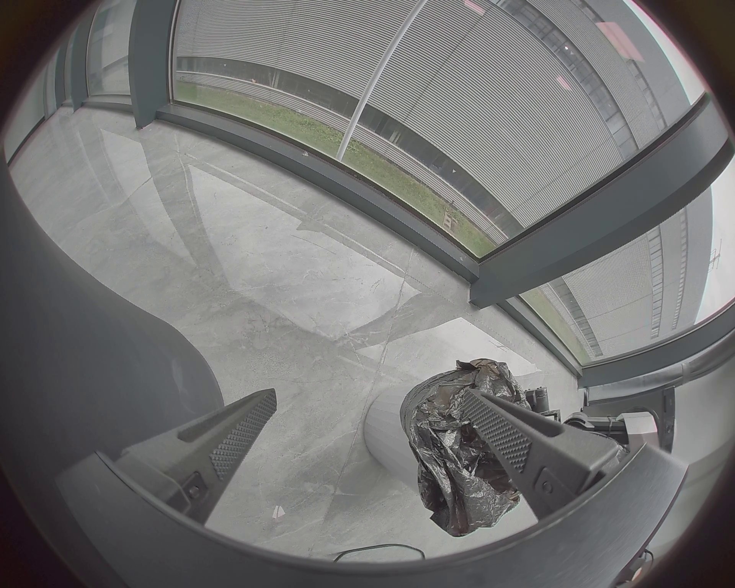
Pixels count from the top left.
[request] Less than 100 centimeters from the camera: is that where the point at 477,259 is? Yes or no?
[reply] Yes
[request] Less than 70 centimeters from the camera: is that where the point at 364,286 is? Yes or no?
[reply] Yes
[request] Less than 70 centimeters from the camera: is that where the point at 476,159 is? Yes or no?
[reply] Yes
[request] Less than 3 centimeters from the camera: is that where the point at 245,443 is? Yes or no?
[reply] No
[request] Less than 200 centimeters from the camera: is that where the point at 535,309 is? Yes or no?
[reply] Yes
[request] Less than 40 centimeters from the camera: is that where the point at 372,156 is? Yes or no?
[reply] No
